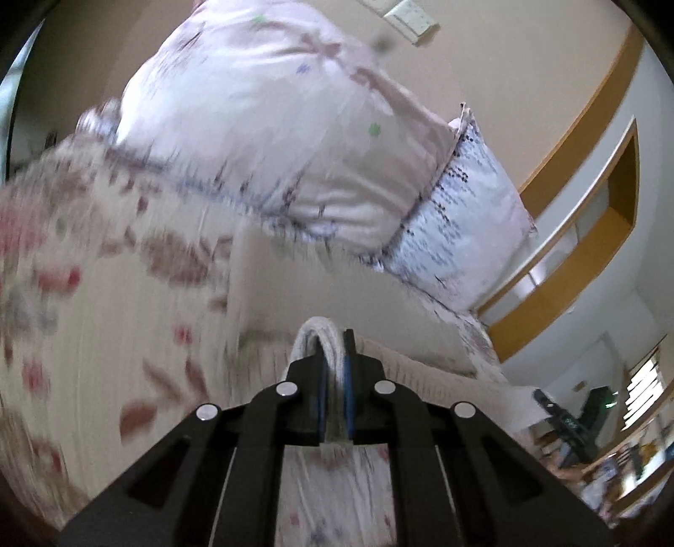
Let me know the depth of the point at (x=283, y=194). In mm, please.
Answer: 350 millimetres.
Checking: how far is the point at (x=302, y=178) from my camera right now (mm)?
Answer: 342 millimetres.
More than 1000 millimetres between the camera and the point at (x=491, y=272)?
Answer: Nope.
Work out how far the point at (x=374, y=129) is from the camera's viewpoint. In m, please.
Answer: 0.334 metres.
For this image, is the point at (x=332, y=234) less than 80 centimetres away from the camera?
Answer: Yep.
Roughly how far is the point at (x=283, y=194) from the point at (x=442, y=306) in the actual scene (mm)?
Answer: 542 millimetres.
